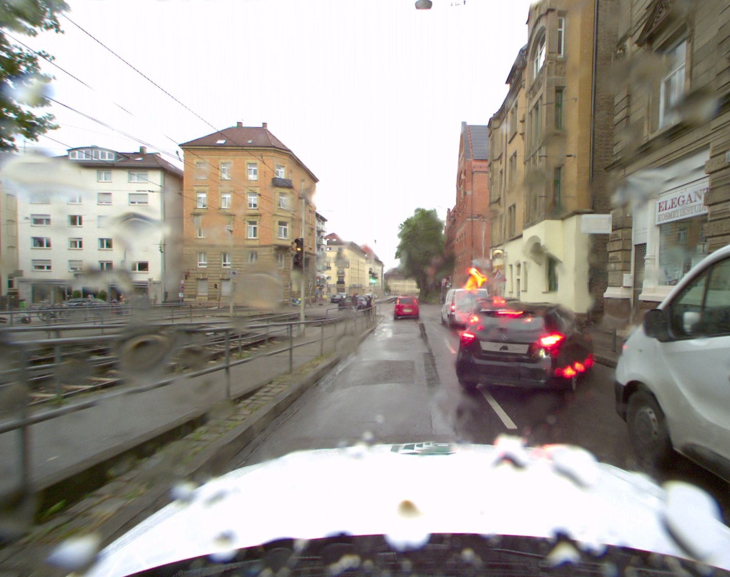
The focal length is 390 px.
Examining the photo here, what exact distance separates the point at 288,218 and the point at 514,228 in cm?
3206

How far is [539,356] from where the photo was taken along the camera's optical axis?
5.19 m

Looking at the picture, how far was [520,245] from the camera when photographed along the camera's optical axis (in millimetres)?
23536

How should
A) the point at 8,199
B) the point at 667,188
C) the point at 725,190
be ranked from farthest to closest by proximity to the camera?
the point at 8,199
the point at 667,188
the point at 725,190

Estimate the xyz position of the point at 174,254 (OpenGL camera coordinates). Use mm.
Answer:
(-24499, 4348, -55536)

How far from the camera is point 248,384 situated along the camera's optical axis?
5.87 metres

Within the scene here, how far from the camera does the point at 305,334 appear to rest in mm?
15314

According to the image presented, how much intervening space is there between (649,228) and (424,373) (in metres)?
8.09

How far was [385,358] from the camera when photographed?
925 centimetres

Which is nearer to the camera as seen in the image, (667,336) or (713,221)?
(667,336)

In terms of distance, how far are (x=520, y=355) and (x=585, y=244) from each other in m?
12.3

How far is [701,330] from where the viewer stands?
8.38 feet

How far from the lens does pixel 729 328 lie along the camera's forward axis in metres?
2.22

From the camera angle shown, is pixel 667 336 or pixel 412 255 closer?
pixel 667 336

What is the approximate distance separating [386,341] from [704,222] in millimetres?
9252

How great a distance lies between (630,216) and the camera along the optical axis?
1121 centimetres

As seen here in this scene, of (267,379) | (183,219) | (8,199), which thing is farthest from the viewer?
(8,199)

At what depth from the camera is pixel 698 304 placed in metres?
2.69

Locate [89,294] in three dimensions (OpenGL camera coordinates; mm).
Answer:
(-33753, -815, -54087)

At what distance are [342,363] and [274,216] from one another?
43.8m

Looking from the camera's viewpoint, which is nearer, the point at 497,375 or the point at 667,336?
the point at 667,336

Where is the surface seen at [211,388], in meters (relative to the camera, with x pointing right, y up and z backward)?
(-1.96, -1.30, -5.43)

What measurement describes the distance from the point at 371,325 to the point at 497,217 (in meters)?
16.6
